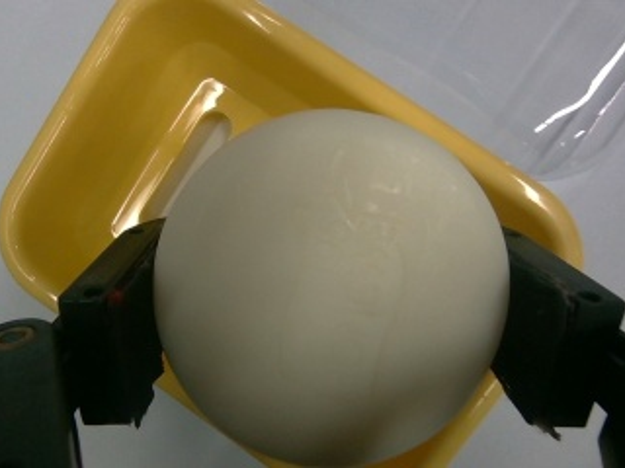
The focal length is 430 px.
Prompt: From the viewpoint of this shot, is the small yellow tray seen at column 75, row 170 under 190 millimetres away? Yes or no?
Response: Yes

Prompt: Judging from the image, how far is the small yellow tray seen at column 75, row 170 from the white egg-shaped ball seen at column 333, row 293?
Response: 90 millimetres

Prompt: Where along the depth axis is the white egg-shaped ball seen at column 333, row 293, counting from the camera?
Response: The white egg-shaped ball seen at column 333, row 293 sits about 67 millimetres away.

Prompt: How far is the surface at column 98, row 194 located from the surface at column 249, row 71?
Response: roughly 60 millimetres

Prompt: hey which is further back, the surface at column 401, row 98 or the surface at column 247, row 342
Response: Farther: the surface at column 401, row 98

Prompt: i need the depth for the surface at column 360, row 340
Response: It's roughly 68 millimetres from the lens.

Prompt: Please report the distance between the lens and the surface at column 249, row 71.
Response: About 125 millimetres.

